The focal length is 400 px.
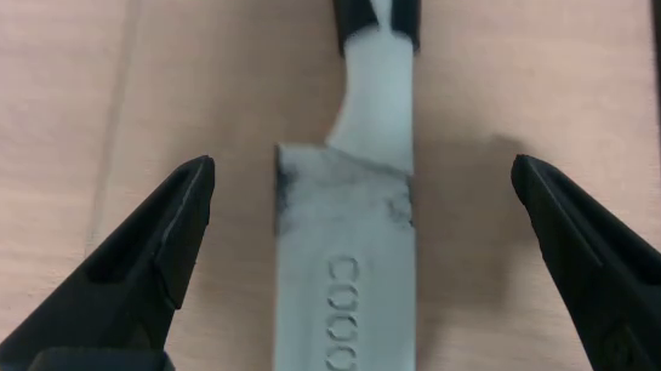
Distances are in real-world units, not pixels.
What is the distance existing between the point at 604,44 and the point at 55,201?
8.04 inches

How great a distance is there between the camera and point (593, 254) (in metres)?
0.082

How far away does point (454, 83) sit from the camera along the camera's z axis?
0.458 feet

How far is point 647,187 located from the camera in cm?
13.2

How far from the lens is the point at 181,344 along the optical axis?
0.128 metres

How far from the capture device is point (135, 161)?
0.139 m

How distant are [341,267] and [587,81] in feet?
0.363

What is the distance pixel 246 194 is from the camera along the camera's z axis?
136 millimetres

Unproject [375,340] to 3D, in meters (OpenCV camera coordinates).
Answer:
(0.013, 0.044, 0.114)

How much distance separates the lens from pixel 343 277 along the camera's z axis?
117 mm

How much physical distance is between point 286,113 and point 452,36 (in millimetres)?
67

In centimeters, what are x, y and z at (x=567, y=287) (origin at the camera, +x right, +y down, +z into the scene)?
(5.6, 2.4, 9.3)

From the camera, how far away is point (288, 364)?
115 mm

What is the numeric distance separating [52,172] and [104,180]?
0.063 feet

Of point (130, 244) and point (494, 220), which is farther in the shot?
point (494, 220)

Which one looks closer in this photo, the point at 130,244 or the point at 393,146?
the point at 130,244

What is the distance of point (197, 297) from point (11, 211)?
0.072 m

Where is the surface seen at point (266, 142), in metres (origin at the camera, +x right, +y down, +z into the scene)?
(-0.022, -0.015, 0.139)

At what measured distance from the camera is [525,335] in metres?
0.125

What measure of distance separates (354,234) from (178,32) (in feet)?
0.331
